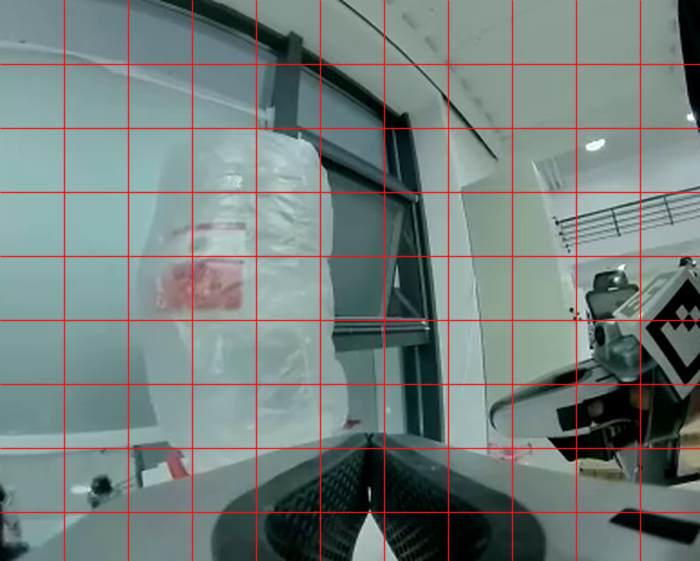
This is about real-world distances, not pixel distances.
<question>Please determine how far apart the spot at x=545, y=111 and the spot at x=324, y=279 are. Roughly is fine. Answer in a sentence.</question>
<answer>I get 325cm.</answer>
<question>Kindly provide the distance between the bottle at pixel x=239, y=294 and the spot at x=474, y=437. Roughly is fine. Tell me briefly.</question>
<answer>approx 149cm</answer>
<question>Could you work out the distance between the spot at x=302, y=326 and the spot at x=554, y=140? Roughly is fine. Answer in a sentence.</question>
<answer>The distance is about 343cm.</answer>
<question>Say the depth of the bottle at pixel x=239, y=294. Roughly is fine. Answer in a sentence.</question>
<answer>The bottle at pixel x=239, y=294 sits about 29cm away.</answer>
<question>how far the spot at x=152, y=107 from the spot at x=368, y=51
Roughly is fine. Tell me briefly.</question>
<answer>Somewhere around 131cm.</answer>
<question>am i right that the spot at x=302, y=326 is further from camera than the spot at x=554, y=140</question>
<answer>Nope.</answer>
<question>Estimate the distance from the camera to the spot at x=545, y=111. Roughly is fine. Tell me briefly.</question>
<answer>221cm from the camera.</answer>
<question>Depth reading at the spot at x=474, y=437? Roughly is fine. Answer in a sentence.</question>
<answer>The spot at x=474, y=437 sits about 124cm away.</answer>
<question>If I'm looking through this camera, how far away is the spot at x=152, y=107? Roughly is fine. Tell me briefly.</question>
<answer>Depth: 80cm.</answer>
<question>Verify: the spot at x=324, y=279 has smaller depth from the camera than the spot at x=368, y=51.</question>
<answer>Yep.</answer>
